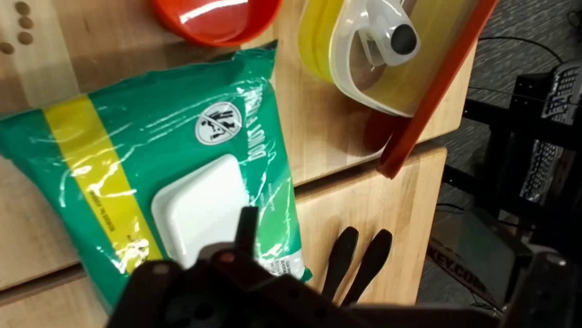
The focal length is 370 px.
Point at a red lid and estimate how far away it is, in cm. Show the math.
Position in the image: (212, 22)
Edge pixels: (163, 23), (271, 23)
Size in pixels = 271 - 163 = 108 px
Actual size: about 5.9 cm
Depth = focal length * actual size / size in pixels = 370 * 5.9 / 108 = 20.2 cm
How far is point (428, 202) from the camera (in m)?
0.486
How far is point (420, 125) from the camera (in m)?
0.275
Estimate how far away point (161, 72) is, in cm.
20.4
